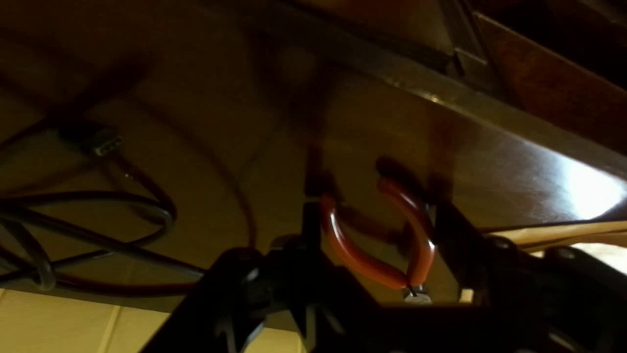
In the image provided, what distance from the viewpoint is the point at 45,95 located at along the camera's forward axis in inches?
5.15

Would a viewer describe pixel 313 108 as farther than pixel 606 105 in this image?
No

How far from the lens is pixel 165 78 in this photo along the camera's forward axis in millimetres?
123

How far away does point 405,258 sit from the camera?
0.213m

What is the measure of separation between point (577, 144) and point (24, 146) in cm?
22.4

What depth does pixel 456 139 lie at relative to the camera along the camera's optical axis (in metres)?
0.138

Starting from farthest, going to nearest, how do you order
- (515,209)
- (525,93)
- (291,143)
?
1. (525,93)
2. (515,209)
3. (291,143)

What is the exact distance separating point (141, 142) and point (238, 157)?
3.9 cm

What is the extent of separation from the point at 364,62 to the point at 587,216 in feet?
0.461

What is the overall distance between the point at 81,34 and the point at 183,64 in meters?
0.031

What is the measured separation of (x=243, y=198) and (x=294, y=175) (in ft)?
0.105

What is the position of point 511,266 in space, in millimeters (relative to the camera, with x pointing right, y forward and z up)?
(57, 104, -26)

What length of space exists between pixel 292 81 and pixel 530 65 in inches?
8.21

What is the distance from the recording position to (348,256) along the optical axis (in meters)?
0.170

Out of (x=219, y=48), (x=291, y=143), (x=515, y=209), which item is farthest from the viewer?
(x=515, y=209)

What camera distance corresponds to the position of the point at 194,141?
14.6 centimetres

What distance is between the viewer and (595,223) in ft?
0.574

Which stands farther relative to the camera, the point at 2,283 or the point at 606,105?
the point at 606,105

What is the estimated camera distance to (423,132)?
0.446ft

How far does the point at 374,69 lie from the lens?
0.381ft

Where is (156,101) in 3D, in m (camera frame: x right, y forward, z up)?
(-0.058, 0.131, 0.028)

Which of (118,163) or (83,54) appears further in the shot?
(118,163)

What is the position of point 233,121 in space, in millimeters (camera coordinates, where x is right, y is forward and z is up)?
(-31, 136, 22)
